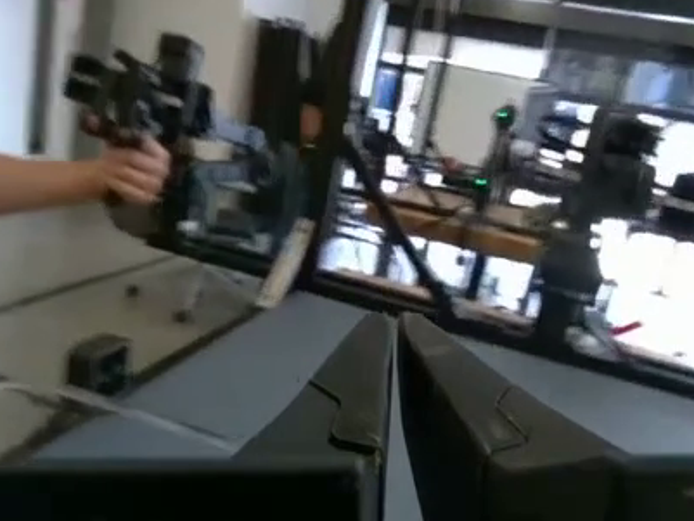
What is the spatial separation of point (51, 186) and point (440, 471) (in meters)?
0.634

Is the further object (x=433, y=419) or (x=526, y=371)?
(x=526, y=371)

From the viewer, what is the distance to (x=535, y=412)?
0.221ft

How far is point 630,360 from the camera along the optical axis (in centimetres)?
82.2

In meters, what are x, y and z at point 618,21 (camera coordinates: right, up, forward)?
(1.626, 1.428, 3.288)

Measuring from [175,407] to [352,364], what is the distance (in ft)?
1.581

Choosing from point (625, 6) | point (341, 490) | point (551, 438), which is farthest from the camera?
point (625, 6)

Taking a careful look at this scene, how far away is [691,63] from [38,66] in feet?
13.109

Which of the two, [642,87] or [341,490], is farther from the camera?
[642,87]

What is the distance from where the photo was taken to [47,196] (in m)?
0.605

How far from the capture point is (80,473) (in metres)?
0.035

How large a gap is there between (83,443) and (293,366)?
0.877 ft

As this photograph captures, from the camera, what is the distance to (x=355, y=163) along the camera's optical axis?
829 millimetres

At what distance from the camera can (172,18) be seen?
3.581 m

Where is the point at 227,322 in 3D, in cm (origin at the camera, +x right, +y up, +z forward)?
(-16.3, -8.5, 77.0)

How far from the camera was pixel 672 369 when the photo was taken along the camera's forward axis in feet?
2.711

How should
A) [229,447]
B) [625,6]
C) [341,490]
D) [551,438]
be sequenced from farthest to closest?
[625,6], [229,447], [551,438], [341,490]

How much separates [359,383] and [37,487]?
4.6 cm

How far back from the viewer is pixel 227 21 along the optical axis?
3.516 m

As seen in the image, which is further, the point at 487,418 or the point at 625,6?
the point at 625,6

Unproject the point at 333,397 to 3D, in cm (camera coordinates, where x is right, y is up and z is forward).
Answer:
(-0.2, -1.7, 7.2)

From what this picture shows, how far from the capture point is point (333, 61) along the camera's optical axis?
0.793 metres

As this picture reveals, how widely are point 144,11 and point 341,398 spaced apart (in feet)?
13.479
